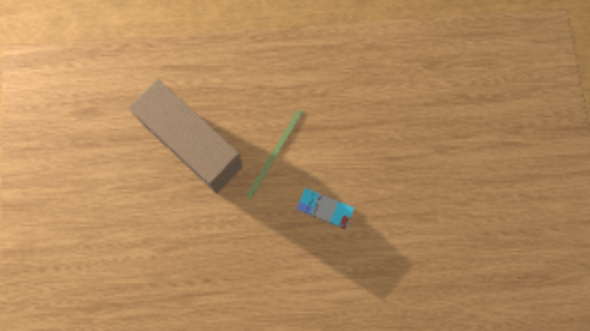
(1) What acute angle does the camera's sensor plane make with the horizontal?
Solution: 9 degrees
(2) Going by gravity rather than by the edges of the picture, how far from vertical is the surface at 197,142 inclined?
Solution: 90 degrees
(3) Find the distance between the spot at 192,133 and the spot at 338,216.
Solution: 244 millimeters
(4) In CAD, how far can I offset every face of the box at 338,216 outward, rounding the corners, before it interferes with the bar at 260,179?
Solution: 59 millimeters
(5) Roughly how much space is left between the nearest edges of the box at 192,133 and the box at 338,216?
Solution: 95 millimeters
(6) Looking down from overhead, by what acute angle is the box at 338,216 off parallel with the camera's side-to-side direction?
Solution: 22 degrees
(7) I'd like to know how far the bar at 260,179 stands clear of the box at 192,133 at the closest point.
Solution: 26 millimeters
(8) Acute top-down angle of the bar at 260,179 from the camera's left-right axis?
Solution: 60 degrees
